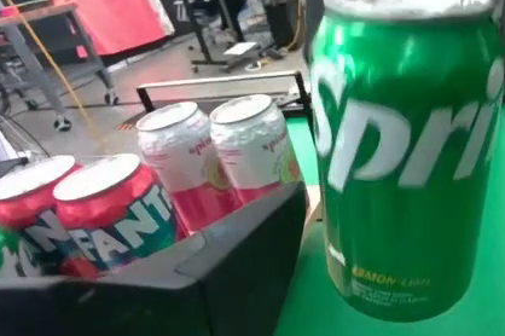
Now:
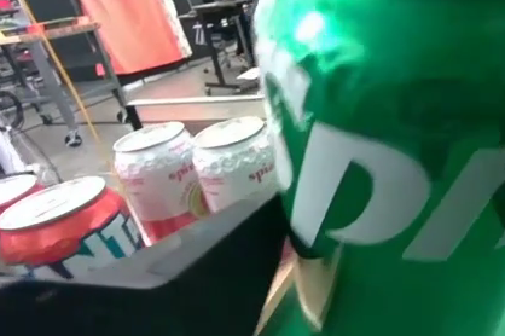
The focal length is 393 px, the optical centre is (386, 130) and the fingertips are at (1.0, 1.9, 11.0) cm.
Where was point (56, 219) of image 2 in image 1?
[103, 191]
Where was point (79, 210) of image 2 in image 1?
[121, 183]
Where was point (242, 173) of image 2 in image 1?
[256, 144]
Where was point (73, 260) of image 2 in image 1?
[122, 224]
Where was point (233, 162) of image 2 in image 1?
[248, 135]
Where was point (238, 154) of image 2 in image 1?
[252, 127]
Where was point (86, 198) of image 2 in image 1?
[126, 173]
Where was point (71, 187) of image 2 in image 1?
[110, 164]
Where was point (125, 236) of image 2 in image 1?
[161, 203]
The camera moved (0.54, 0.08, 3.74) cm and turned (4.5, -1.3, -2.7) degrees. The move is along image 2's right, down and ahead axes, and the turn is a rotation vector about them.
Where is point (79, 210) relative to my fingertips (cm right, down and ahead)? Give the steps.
In image 1: (121, 183)
Lens distortion: small
Corrected for the turn = (121, 183) rotated by (-4.5, 1.3, 2.7) degrees = (128, 201)
Parallax in x = 128 - 79 = 49 px
Pixels from centre = 128 - 386 = -258 px
Depth = (focal length * move right - pixels from centre * move ahead) / parallax = (393 * 0.54 - (-258) * 3.74) / 49 = (212.22 - (-964.92)) / 49 = 1177.14 / 49 = 24.0 cm
Right of the camera: about -19.0 cm
Down from the camera: about 5.0 cm
From the fingertips = (right, down, depth) - fingertips = (-19.0, 5.0, 24.0) - (1.0, 1.9, 11.0) = (-20.0, 3.1, 13.0) cm
Would the fingertips close on that exact spot? no
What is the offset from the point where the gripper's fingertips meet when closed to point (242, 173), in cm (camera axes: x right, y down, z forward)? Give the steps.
In image 1: (256, 144)
Lens distortion: small
Corrected for the turn = (256, 144) rotated by (-4.5, 1.3, 2.7) degrees = (264, 169)
Parallax in x = 264 - 242 = 22 px
Pixels from centre = 264 - 386 = -122 px
Depth = (focal length * move right - pixels from centre * move ahead) / parallax = (393 * 0.54 - (-122) * 3.74) / 22 = (212.22 - (-456.28)) / 22 = 668.5 / 22 = 30.4 cm
Right of the camera = (x - centre x) * depth / focal length = (242 - 386) * 30.4 / 393 = -11.1 cm
Down from the camera = (y - centre y) * depth / focal length = (173 - 130) * 30.4 / 393 = 3.3 cm
From the fingertips = (right, down, depth) - fingertips = (-11.1, 3.3, 30.4) - (1.0, 1.9, 11.0) = (-12.1, 1.4, 19.4) cm
Would the fingertips close on that exact spot? no
